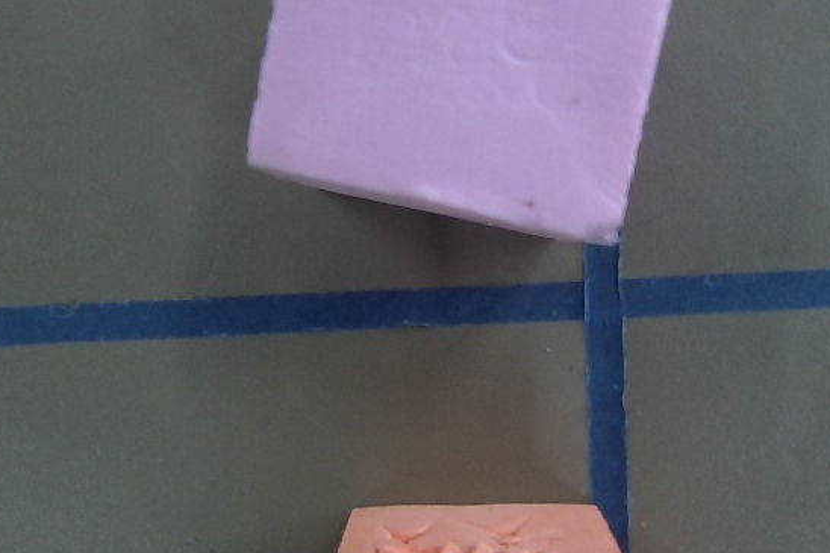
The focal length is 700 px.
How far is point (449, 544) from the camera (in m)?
0.150
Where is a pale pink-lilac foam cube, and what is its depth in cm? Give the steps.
Position in the image: (459, 64)
Edge pixels: (275, 10), (651, 82)
Apparent size = √((651 - 275)² + (82 - 10)²) = 383 px
Actual size ≈ 6.1 cm
Distance = focal length × actual size / apparent size = 700 × 6.1 / 383 = 11.1 cm
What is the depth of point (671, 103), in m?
0.172
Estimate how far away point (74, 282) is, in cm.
17.5
